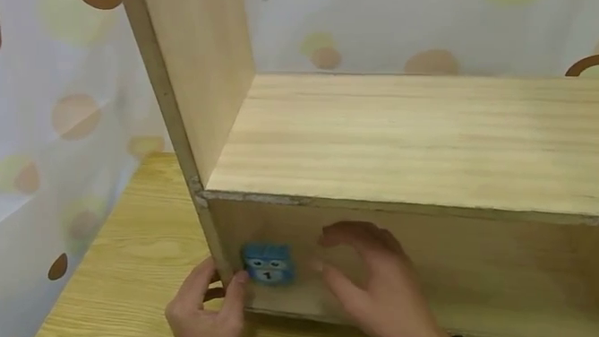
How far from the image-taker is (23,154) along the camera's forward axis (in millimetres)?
507

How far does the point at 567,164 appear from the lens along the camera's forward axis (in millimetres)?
358

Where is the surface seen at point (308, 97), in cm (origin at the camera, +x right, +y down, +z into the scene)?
(0.9, -8.1, 45.1)

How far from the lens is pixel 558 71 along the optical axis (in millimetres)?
614

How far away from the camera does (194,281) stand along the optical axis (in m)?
0.464

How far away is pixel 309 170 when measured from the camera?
0.368 metres

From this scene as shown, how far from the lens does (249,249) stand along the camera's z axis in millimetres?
490

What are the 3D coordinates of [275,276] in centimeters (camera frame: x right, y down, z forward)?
(-2.8, 13.3, 50.9)

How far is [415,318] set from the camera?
14.66 inches

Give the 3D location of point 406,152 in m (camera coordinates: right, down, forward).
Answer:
(0.088, -0.015, 0.376)

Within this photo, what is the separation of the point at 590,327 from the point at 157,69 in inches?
19.34

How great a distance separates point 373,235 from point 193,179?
17.6cm

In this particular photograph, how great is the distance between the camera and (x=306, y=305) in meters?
0.504

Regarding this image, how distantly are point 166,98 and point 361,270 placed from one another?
23.1 centimetres

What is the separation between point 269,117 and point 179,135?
4.79 inches

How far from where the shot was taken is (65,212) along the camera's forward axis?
654 mm
